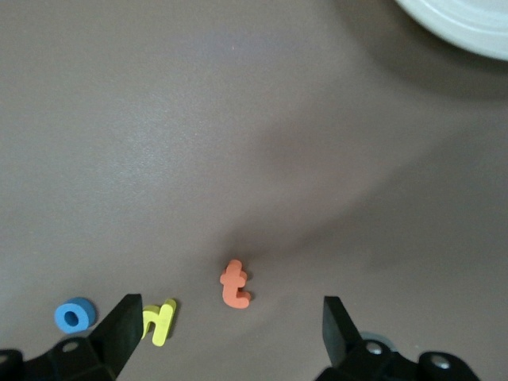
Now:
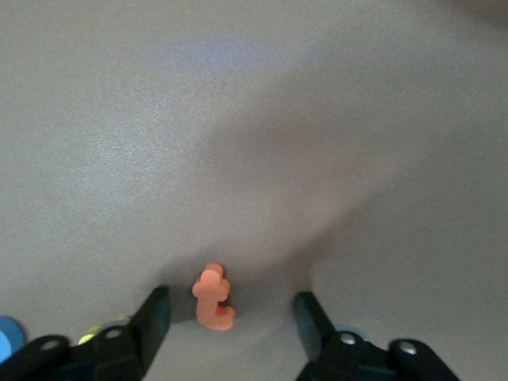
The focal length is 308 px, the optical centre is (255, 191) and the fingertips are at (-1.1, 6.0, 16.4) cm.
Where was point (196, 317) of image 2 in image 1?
[222, 297]
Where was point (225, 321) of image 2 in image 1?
[243, 302]
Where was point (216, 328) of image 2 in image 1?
[236, 306]
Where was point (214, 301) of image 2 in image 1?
[235, 287]
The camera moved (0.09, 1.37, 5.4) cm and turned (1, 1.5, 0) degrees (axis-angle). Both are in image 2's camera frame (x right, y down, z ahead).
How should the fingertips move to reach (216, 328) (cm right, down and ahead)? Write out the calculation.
Match in image 1: (236, 306)
Lens distortion: small
Corrected for the turn = (236, 306) rotated by (-1, -1.5, 0) degrees = (228, 312)
Parallax in y = 312 - 328 = -16 px
Pixels from centre = 312 - 191 = 121 px
Depth = (focal length · move down - pixels from centre · move ahead) / parallax = (308 · 1.37 - 121 · 5.4) / (-16) = (421.96 - 653.4) / (-16) = -231.44 / (-16) = 14.5 cm
Right of the camera = (x - centre x) · depth / focal length = (216 - 255) · 14.5 / 308 = -1.8 cm
Down from the camera = (y - centre y) · depth / focal length = (328 - 191) · 14.5 / 308 = 6.4 cm
Offset = (right, down, depth) - fingertips = (-1.8, 6.4, 14.5) - (-1.1, 6.0, 16.4) = (-0.7, 0.4, -1.9) cm
Would closing now pinch that exact spot? yes
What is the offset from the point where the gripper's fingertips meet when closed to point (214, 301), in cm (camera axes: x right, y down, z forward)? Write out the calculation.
Match in image 1: (235, 287)
Lens distortion: small
Corrected for the turn = (235, 287) rotated by (-1, -1.5, 0) degrees = (227, 293)
Parallax in x = 227 - 214 = 13 px
Pixels from centre = 227 - 255 = -28 px
Depth = (focal length · move right - pixels from centre · move ahead) / parallax = (308 · 0.09 - (-28) · 5.4) / 13 = (27.72 - (-151.2)) / 13 = 178.92 / 13 = 13.8 cm
Right of the camera = (x - centre x) · depth / focal length = (214 - 255) · 13.8 / 308 = -1.8 cm
Down from the camera = (y - centre y) · depth / focal length = (301 - 191) · 13.8 / 308 = 4.9 cm
Offset = (right, down, depth) - fingertips = (-1.8, 4.9, 13.8) - (-1.1, 6.0, 16.4) = (-0.7, -1.1, -2.6) cm
Would closing now pinch that exact spot? maybe
